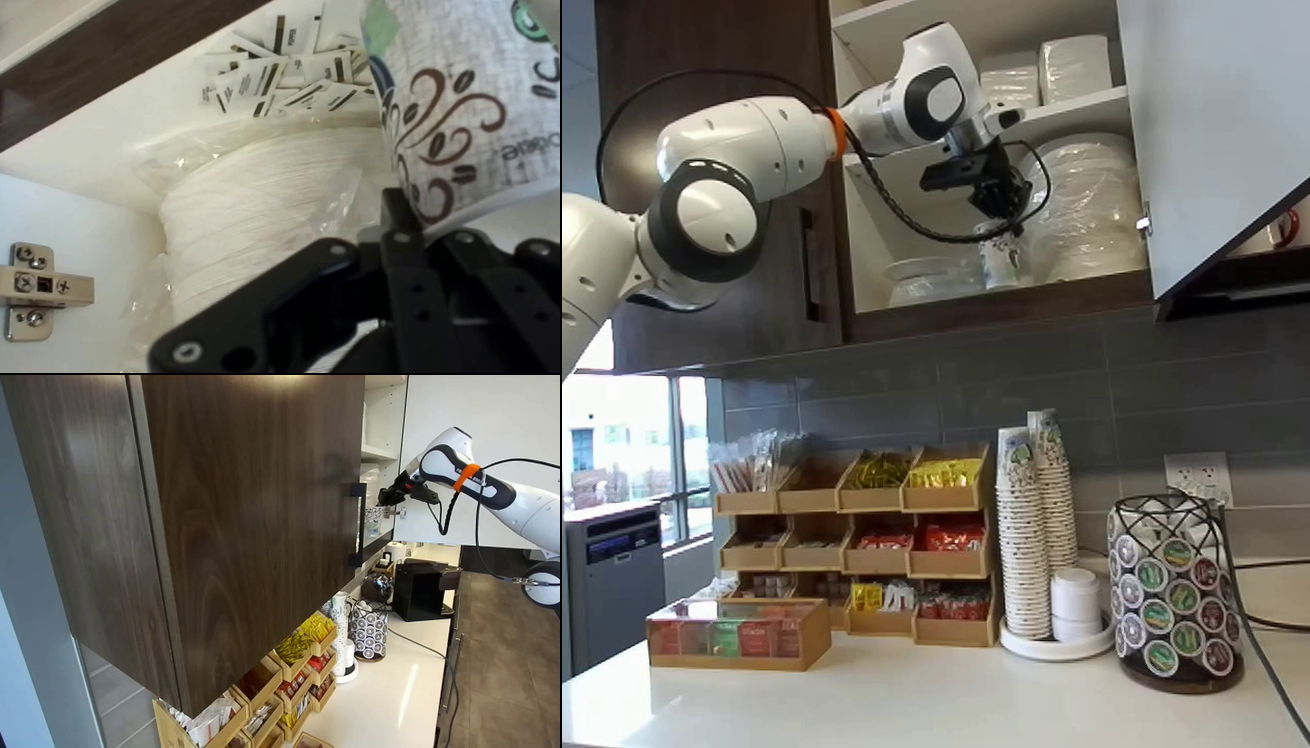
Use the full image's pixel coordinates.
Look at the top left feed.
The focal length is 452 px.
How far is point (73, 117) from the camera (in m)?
0.238
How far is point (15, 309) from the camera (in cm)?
24.3
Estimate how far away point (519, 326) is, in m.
0.086
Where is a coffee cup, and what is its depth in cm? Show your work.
Position in the image: (479, 89)
Opposite edges: (398, 180), (559, 52)
Span in pixels = sqrt((559 - 398)^2 + (180 - 52)^2) = 206 px
Physical span: about 6.4 cm
Depth = focal length * physical span / span in pixels = 452 * 6.4 / 206 = 14.0 cm
